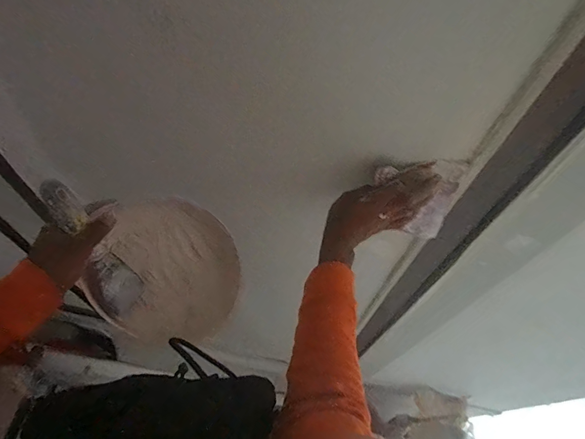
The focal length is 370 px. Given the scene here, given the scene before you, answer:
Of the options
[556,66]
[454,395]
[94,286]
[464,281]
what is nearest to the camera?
[556,66]

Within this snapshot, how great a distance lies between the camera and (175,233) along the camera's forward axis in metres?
0.527

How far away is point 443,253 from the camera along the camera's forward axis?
705mm

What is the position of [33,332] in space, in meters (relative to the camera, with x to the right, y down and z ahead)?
(-0.288, 0.126, 0.396)

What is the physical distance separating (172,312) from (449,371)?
1287mm

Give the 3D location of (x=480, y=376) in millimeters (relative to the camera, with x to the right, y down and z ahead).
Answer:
(698, 587, 1432)

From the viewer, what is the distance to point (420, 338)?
109.0cm

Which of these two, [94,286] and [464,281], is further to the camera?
[464,281]

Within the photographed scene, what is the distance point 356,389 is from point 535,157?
1.182ft

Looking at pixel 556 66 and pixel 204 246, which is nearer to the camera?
pixel 556 66

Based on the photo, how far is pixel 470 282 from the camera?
0.778 metres

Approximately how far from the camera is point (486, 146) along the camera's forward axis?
0.482 metres

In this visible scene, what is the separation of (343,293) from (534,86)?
1.019 feet

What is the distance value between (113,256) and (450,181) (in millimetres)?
465

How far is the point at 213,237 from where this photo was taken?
0.544 m

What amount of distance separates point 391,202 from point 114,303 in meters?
0.402

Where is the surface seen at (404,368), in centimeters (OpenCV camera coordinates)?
(43.5, 58.3, 148.2)

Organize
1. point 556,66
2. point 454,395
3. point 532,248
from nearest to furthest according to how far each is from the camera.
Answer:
point 556,66 → point 532,248 → point 454,395

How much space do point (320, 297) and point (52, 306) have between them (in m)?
0.326

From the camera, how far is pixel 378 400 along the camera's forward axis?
160.1 centimetres

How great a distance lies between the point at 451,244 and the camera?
2.208 ft

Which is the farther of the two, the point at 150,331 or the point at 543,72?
the point at 150,331

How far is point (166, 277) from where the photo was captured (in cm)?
52.5
